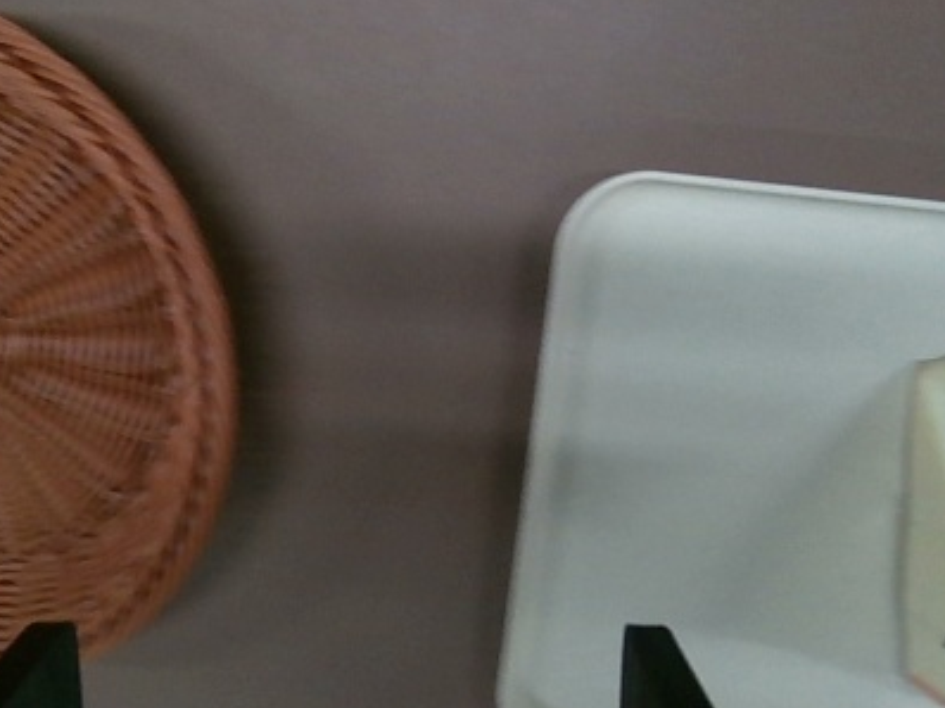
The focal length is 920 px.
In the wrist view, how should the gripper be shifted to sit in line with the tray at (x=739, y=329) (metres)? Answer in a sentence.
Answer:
Shift it 0.138 m to the right and 0.022 m up.
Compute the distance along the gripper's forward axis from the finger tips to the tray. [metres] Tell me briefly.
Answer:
Looks like 0.209 m.
